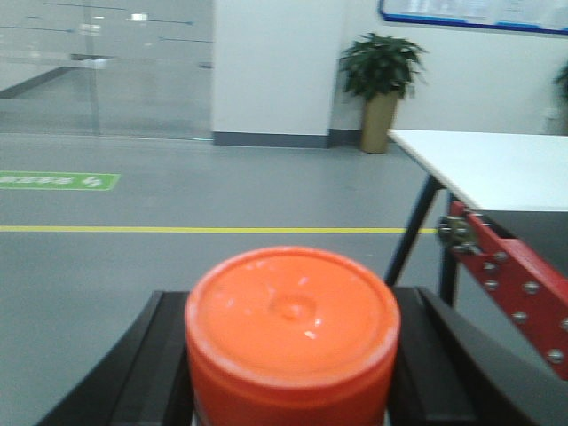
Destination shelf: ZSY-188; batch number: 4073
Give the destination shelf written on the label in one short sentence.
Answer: The destination shelf is ZSY-188.
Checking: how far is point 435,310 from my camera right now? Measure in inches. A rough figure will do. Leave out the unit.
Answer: 4
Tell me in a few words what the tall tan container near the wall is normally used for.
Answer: holding a plant
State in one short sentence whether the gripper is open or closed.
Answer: The gripper is closed on the orange object.
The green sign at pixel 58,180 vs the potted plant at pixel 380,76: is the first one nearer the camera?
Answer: Yes.
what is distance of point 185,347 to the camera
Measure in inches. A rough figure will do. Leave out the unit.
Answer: 4
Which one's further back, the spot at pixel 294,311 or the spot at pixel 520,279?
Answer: spot at pixel 520,279
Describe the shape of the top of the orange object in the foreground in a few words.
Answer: round, like a disc
